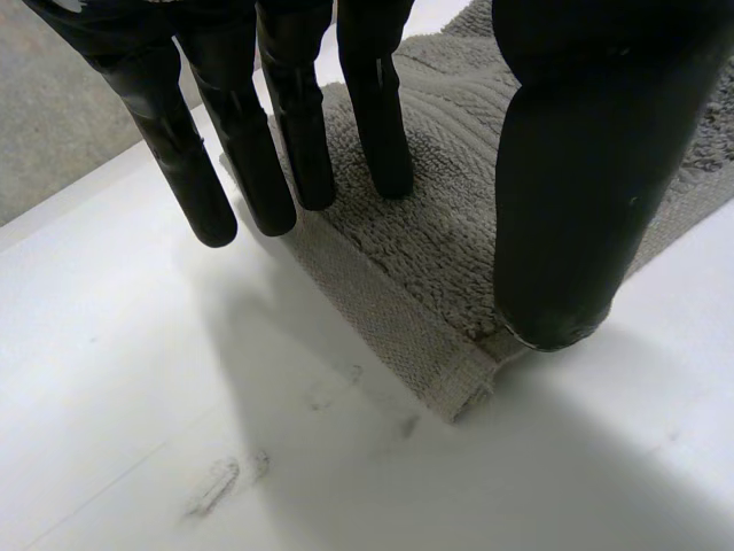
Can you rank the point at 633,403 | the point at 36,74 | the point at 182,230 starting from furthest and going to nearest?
1. the point at 36,74
2. the point at 182,230
3. the point at 633,403

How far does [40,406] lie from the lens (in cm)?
17.8

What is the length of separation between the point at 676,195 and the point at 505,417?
0.078 meters

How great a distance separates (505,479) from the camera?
91 millimetres

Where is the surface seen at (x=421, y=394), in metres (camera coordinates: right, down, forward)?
(0.013, 0.029, 0.112)

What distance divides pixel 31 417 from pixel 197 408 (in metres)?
0.086

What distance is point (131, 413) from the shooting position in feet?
0.498

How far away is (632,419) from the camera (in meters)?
0.090

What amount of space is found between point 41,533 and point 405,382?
11.2cm

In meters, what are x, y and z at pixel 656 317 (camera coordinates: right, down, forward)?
(0.067, 0.009, 0.104)

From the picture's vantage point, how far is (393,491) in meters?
0.097

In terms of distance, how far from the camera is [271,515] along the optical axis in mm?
104

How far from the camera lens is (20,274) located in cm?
33.3

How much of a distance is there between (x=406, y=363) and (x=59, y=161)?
0.600 meters

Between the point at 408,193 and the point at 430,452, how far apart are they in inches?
3.49

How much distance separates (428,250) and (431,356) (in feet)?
0.122

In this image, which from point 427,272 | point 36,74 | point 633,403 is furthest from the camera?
point 36,74

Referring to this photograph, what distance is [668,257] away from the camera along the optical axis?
0.374 ft

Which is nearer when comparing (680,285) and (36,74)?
(680,285)

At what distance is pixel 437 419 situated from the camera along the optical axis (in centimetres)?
10.6

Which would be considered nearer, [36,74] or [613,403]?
[613,403]

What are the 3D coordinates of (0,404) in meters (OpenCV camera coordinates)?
(-0.158, 0.054, 0.192)
